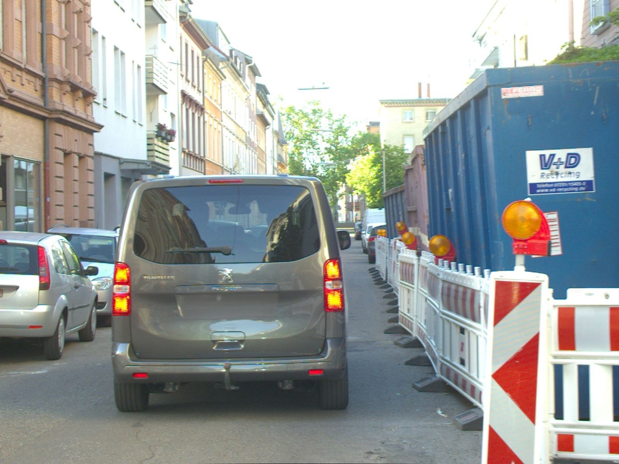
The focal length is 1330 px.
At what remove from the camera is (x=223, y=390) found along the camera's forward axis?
9746 millimetres

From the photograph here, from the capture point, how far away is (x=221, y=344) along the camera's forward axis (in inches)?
383

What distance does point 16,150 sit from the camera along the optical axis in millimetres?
27448

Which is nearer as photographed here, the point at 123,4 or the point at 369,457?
the point at 369,457

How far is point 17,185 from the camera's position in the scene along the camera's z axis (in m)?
28.0

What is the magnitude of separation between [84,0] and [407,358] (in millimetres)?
20912

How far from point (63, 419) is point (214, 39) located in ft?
186

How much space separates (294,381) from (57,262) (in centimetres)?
632

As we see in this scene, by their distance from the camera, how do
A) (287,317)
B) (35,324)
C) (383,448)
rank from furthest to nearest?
1. (35,324)
2. (287,317)
3. (383,448)

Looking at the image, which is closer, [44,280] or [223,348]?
[223,348]

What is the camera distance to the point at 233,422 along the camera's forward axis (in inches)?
393

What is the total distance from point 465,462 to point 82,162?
25853mm

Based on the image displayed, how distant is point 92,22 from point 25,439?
26.6 metres

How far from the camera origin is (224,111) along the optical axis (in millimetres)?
73227

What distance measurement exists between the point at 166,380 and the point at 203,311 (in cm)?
57

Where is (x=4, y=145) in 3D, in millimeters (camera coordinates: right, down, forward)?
(-5987, -1687, 26020)

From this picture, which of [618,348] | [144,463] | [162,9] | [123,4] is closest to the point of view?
[618,348]

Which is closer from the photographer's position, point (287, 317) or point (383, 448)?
point (383, 448)

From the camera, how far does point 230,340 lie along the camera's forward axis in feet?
31.9

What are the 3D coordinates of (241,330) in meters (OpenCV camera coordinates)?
(-0.50, 0.72, 9.74)

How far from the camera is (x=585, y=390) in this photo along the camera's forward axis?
884 cm

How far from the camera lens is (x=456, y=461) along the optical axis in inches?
333

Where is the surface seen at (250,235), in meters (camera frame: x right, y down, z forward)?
(-0.43, 0.02, 9.78)
